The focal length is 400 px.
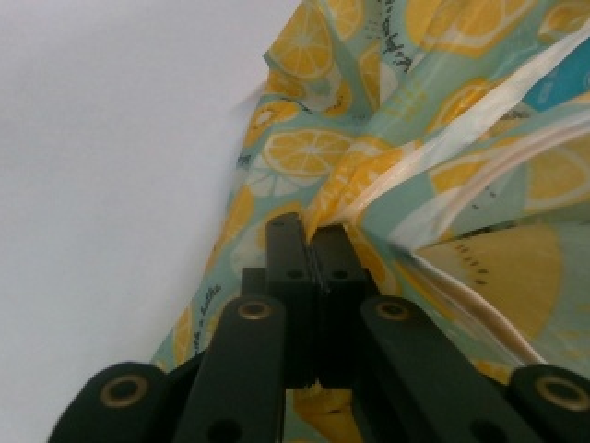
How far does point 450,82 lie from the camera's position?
0.364 feet

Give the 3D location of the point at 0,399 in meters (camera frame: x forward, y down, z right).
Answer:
(0.199, 0.095, -0.157)

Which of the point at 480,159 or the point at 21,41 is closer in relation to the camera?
the point at 480,159

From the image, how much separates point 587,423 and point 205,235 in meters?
0.24

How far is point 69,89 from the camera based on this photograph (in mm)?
250

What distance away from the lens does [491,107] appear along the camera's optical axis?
10.2 centimetres

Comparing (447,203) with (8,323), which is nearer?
(447,203)

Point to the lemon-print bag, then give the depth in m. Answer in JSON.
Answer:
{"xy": [445, 185], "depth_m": 0.094}

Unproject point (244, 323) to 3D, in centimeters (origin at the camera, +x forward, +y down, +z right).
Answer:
(6.7, 1.7, -0.9)

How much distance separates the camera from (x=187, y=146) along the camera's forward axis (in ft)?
0.91

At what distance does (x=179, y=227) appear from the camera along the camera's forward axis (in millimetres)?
262

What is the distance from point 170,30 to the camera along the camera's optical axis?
11.49 inches

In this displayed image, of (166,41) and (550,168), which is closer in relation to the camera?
(550,168)

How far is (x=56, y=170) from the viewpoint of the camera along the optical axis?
0.774ft

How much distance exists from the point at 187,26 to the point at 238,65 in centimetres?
4.8

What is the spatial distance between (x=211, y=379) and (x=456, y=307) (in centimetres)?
6.2

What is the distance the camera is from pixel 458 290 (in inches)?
3.62

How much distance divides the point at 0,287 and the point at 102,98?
0.13 metres
